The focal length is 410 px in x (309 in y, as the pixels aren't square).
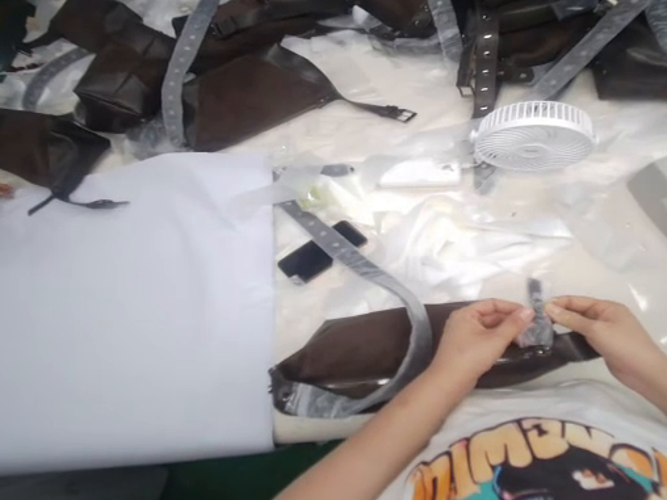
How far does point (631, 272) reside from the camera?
57.4 cm

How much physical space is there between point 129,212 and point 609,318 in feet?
2.90

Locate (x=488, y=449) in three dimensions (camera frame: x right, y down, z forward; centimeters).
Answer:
(10.8, 17.8, 30.0)

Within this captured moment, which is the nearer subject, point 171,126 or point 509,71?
point 509,71

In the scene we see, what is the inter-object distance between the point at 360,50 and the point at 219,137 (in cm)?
42.8

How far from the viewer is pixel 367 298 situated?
685 millimetres

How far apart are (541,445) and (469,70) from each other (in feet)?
2.43

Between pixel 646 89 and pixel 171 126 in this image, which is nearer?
pixel 646 89

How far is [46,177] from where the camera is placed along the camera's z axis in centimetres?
98.4

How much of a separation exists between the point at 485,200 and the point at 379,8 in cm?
64.5

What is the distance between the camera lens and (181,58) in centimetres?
87.5

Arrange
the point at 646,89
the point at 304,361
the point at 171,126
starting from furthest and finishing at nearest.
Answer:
1. the point at 171,126
2. the point at 646,89
3. the point at 304,361

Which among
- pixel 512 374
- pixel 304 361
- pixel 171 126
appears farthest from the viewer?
pixel 171 126

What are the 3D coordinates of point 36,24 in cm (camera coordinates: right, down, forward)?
(-94.1, -96.3, 132.1)

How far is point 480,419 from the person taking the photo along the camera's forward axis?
0.35 m

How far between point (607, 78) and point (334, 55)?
0.59 metres

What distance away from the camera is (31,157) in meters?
1.01

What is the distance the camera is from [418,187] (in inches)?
28.30

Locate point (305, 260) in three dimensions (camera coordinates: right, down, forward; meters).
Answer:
(-0.045, 0.020, 0.748)

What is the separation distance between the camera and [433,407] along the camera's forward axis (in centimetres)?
37.6

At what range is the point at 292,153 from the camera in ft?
2.70

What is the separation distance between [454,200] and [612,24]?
0.48 m

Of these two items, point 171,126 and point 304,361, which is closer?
point 304,361
